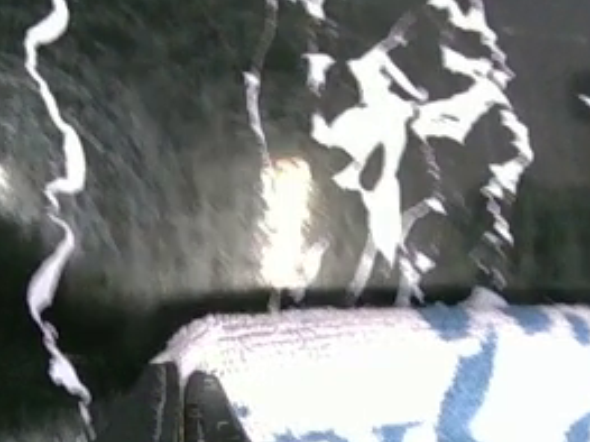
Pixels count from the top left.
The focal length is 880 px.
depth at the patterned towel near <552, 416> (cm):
19
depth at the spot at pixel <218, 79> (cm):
15
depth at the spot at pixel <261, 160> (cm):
16
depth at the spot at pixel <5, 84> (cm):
13
